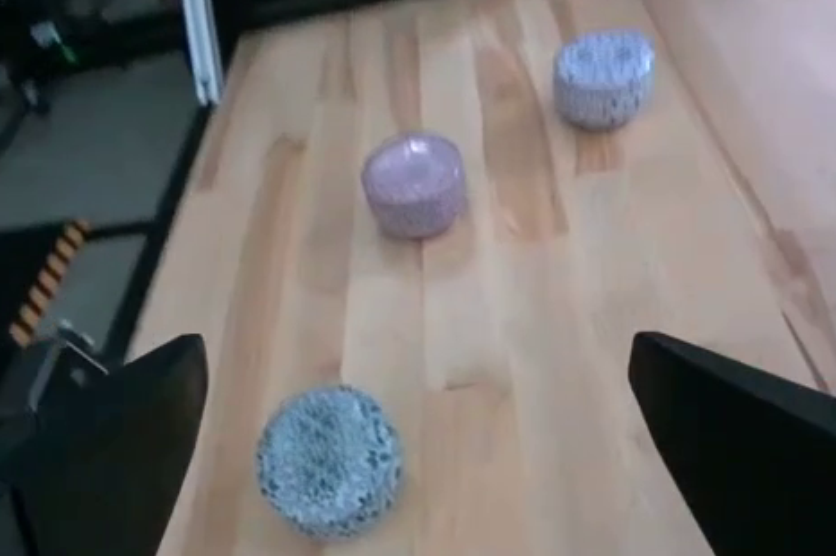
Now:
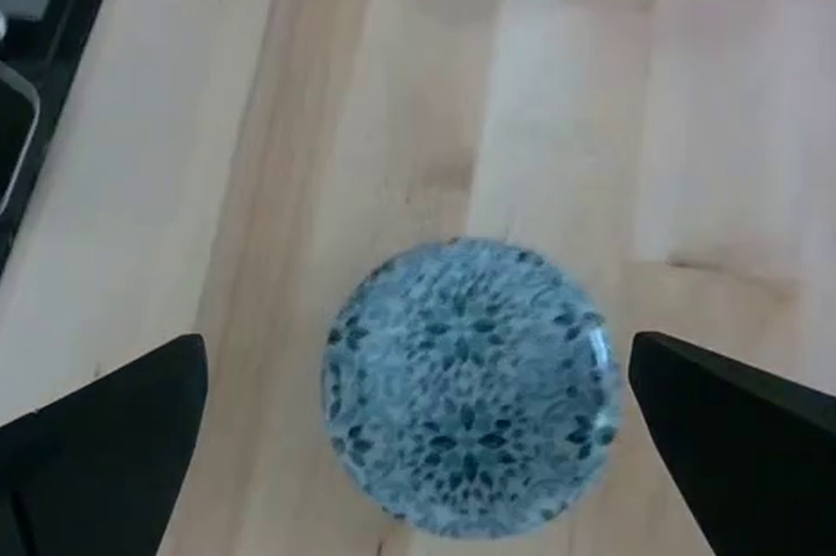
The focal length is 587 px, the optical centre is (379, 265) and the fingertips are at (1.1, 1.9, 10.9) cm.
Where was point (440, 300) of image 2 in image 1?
[306, 415]
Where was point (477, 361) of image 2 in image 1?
[324, 437]
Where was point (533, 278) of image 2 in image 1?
[348, 397]
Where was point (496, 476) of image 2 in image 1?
[334, 486]
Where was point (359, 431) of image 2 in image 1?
[273, 481]
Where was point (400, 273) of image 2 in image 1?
[289, 407]
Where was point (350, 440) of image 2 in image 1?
[269, 486]
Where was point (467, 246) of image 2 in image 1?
[319, 389]
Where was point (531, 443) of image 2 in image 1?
[348, 466]
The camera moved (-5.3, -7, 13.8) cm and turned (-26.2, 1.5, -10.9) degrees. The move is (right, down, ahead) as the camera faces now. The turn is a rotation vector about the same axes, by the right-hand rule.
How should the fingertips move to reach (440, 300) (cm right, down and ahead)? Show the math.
In image 1: (306, 415)
Lens distortion: small
Corrected for the turn = (306, 415) rotated by (26.2, -1.5, 10.9) degrees = (289, 125)
Disparity in y = 125 - 300 = -175 px
Pixels from centre = 125 - 265 = -140 px
Depth = (focal length * move down - pixels from centre * move ahead) / disparity = (587 * (-7) - (-140) * 13.8) / (-175) = (-4109 - (-1932)) / (-175) = -2177 / (-175) = 12.4 cm
Right of the camera = (x - centre x) * depth / focal length = (440 - 379) * 12.4 / 587 = 1.3 cm
Down from the camera = (y - centre y) * depth / focal length = (300 - 265) * 12.4 / 587 = 0.7 cm
Offset = (right, down, depth) - fingertips = (1.3, 0.7, 12.4) - (1.1, 1.9, 10.9) = (0.2, -1.2, 1.5) cm
Is that point where the fingertips would close? no
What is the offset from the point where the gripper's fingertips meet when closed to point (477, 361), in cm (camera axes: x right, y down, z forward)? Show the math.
In image 1: (324, 437)
Lens distortion: small
Corrected for the turn = (324, 437) rotated by (26.2, -1.5, 10.9) degrees = (304, 150)
Disparity in y = 150 - 361 = -211 px
Pixels from centre = 150 - 265 = -115 px
Depth = (focal length * move down - pixels from centre * move ahead) / disparity = (587 * (-7) - (-115) * 13.8) / (-211) = (-4109 - (-1587)) / (-211) = -2522 / (-211) = 12.0 cm
Right of the camera = (x - centre x) * depth / focal length = (477 - 379) * 12.0 / 587 = 2.0 cm
Down from the camera = (y - centre y) * depth / focal length = (361 - 265) * 12.0 / 587 = 2.0 cm
Offset = (right, down, depth) - fingertips = (2.0, 2.0, 12.0) - (1.1, 1.9, 10.9) = (0.9, 0.1, 1.1) cm
Is that point where the fingertips would close? maybe
